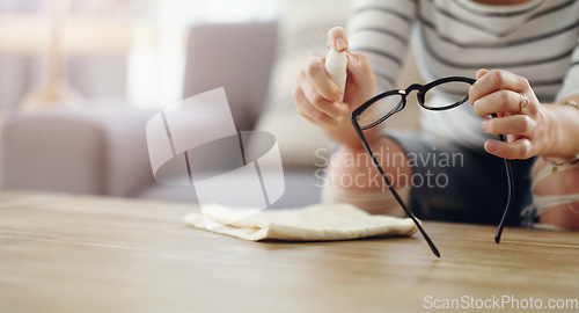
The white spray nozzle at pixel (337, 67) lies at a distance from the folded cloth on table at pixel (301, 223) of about 14.6 centimetres.
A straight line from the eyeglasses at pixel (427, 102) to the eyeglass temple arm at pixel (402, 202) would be 9.4 centimetres long.
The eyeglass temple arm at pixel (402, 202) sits 69.1 centimetres from the camera.
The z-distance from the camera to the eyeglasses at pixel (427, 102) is 72.7 centimetres.
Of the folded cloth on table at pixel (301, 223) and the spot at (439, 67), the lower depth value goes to the folded cloth on table at pixel (301, 223).
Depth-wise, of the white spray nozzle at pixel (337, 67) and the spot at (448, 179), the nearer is the white spray nozzle at pixel (337, 67).
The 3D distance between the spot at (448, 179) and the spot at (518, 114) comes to 33.6 centimetres.
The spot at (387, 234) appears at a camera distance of 74.9 centimetres.
